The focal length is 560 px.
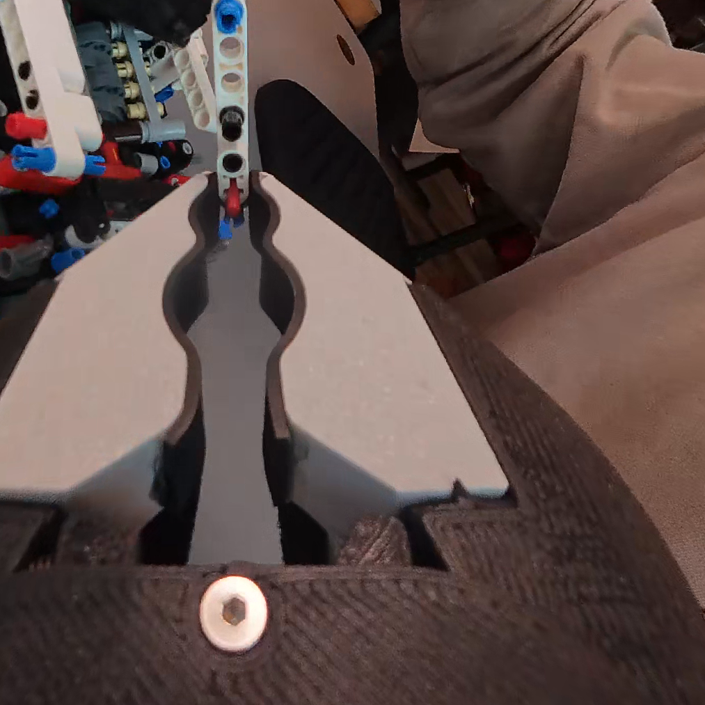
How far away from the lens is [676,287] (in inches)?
13.28

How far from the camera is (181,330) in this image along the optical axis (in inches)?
3.83

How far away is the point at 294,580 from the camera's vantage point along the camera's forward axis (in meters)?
0.058

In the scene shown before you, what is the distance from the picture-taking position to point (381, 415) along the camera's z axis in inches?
3.10

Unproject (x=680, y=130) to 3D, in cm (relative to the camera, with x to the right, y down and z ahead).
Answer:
(19.4, -14.1, 36.9)

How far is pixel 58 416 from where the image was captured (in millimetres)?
69

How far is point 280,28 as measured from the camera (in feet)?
1.291

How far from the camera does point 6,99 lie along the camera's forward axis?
0.458ft

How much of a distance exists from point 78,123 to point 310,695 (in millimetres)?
121

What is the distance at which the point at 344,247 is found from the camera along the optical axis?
0.343 ft

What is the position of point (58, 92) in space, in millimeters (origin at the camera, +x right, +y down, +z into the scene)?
(-71, -62, 114)

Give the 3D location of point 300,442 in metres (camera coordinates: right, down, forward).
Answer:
(-0.008, 0.010, 0.074)

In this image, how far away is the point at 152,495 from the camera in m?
0.072
